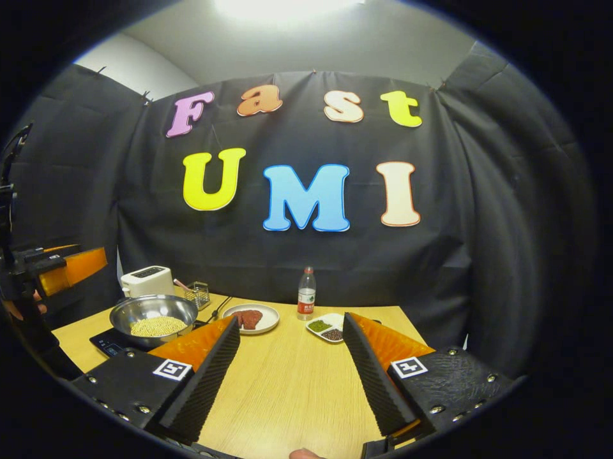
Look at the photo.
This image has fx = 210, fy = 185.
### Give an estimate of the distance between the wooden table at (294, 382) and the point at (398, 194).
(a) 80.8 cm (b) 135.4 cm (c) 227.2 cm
a

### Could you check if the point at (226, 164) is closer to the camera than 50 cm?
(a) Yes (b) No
b

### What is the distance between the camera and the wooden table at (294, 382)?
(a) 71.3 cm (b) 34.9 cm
b

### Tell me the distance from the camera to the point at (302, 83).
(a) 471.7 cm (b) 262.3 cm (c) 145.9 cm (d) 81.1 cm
d

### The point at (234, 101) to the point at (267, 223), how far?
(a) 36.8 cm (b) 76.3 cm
b

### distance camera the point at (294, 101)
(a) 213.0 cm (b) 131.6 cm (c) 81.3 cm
c

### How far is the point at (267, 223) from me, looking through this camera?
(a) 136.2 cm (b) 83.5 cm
b

